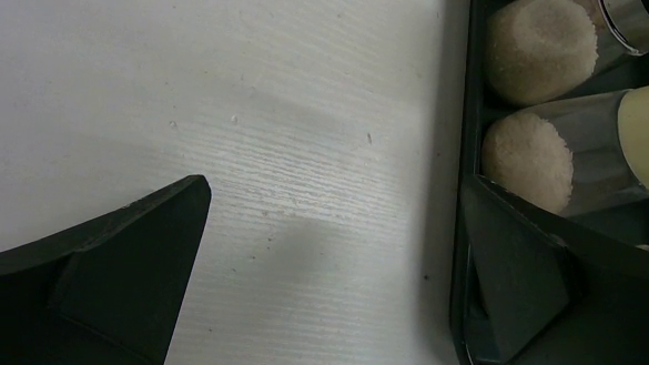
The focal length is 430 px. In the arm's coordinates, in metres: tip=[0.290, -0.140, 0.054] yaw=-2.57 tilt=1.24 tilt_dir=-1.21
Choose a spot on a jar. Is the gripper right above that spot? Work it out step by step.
Jar: at (590, 153)
Going straight down, the gripper lands at: (286, 202)
Gap right in the image ≈ 0.120 m
Gap up in the image ≈ 0.022 m
Image right, in the arm's axes = (cos(yaw), sin(yaw)) = (cos(-2.57), sin(-2.57)) = (-0.841, -0.541)
Image up, in the arm's axes = (-sin(yaw), cos(yaw)) = (0.541, -0.841)
Move = gap right × image right + gap up × image up = 0.120 × (-0.841, -0.541) + 0.022 × (0.541, -0.841) = (-0.089, -0.083) m
New position = tip + move = (0.290, -0.140) + (-0.089, -0.083) = (0.201, -0.223) m
Length of the move = √((-0.089)² + (-0.083)²) = 0.122 m
Lined up (within 0.02 m)? 0.122 ≥ 0.02, so no
